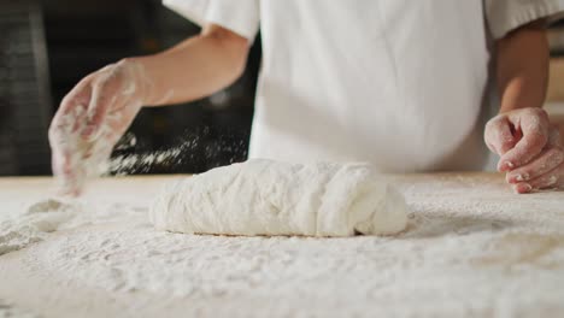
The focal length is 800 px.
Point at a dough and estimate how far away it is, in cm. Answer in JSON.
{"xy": [282, 201], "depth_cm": 93.1}
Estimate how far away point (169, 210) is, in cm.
99.8
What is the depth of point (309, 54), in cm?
133.2
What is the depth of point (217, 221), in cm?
96.1
